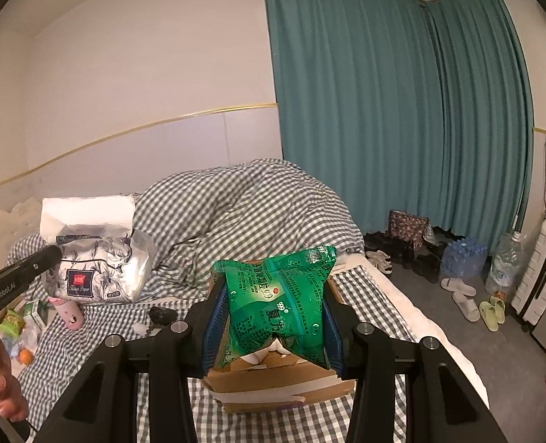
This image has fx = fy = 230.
How far off is pixel column 305, row 184 from whoever took this picture? Use feet.
The depth is 2.4 ft.
Find the depth of pixel column 388, row 128. Use feet.
5.0 ft.
How far off is pixel column 268, row 133 from whoever took this picture? Use feet.
4.4 ft, roughly.
